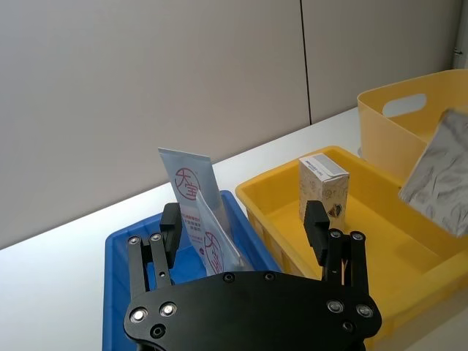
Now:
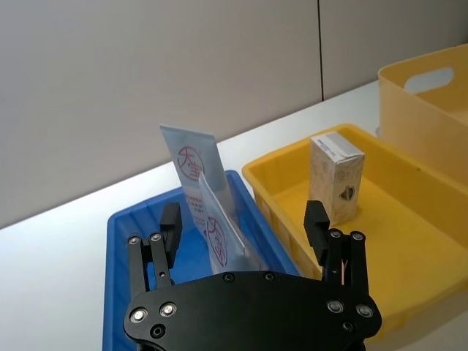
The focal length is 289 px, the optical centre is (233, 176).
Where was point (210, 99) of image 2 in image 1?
[204, 124]
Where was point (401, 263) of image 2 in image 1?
[386, 275]
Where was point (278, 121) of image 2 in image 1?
[269, 143]
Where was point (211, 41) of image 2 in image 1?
[205, 70]
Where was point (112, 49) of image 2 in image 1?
[112, 78]
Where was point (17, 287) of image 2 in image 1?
[13, 310]
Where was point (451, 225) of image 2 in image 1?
[430, 238]
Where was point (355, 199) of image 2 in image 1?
[342, 217]
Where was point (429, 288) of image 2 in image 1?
[410, 295]
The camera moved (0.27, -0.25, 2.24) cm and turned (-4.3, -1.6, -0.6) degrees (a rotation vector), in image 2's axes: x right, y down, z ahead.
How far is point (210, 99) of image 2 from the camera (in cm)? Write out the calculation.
Match in image 1: (204, 124)
Lens distortion: small
With the camera's turn undone = (204, 124) rotated by (4.3, 1.6, 0.6) degrees = (212, 101)
Disparity in x = 212 − 210 = 2 px, too small to triangulate
Depth ≈ 54.1 cm
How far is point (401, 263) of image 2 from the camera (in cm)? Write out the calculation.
Match in image 1: (386, 275)
Lens distortion: small
With the camera's turn undone = (386, 275) rotated by (4.3, 1.6, 0.6) degrees = (392, 254)
Disparity in x = 392 − 401 = -9 px, too small to triangulate
Depth ≈ 30.5 cm
